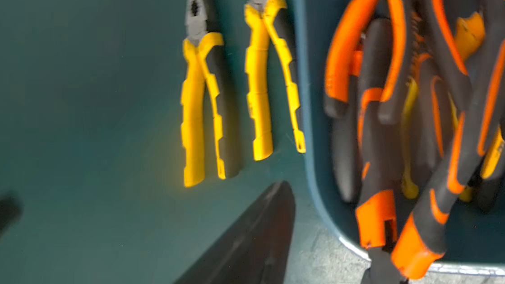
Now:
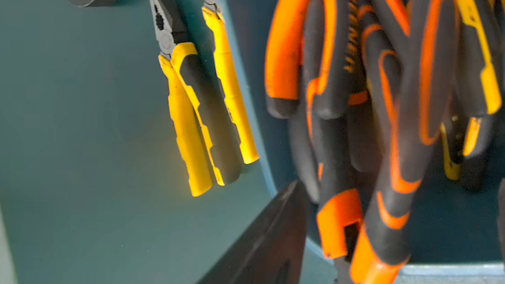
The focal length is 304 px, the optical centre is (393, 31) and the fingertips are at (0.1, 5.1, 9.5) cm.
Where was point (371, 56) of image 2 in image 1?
[422, 79]
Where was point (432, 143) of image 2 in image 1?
[484, 153]
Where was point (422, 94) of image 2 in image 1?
[486, 113]
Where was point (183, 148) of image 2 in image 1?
[186, 135]
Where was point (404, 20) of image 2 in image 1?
[457, 54]
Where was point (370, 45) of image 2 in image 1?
[422, 70]
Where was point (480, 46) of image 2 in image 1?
out of view
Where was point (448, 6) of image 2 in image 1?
out of view
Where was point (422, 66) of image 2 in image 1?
[489, 91]
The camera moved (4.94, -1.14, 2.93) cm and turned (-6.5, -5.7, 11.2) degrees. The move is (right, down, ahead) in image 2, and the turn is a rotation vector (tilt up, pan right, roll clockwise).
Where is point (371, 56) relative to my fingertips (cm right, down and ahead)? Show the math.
Match in image 1: (422, 79)
Lens distortion: small
With the camera's turn undone = (422, 79) rotated by (6.5, 5.7, -11.2) degrees = (458, 35)
Shift in x = 458 - 371 = 87 px
Pixels from centre = 458 - 393 = 65 px
Depth = (focal length · move right - pixels from centre · move ahead) / shift = (304 · 4.94 - 65 · 2.93) / 87 = (1501.76 - 190.45) / 87 = 1311.31 / 87 = 15.1 cm
Right of the camera = (x - centre x) · depth / focal length = (371 - 393) · 15.1 / 304 = -1.1 cm
Down from the camera = (y - centre y) · depth / focal length = (56 - 31) · 15.1 / 304 = 1.2 cm
Offset = (right, down, depth) - fingertips = (-1.1, 1.2, 15.1) - (0.1, 5.1, 9.5) = (-1.2, -3.9, 5.6) cm
Between the fingers? no
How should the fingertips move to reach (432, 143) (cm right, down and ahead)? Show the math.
Match in image 1: (484, 153)
Lens distortion: small
With the camera's turn undone = (484, 153) rotated by (6.5, 5.7, -11.2) degrees = (533, 96)
Shift in x = 533 - 432 = 101 px
Pixels from centre = 533 - 393 = 140 px
Depth = (focal length · move right - pixels from centre · move ahead) / shift = (304 · 4.94 - 140 · 2.93) / 101 = (1501.76 - 410.2) / 101 = 1091.56 / 101 = 10.8 cm
Right of the camera ≈ 1.4 cm
Down from the camera ≈ 3.7 cm
Offset = (right, down, depth) - fingertips = (1.4, 3.7, 10.8) - (0.1, 5.1, 9.5) = (1.3, -1.4, 1.3) cm
Between the fingers? no
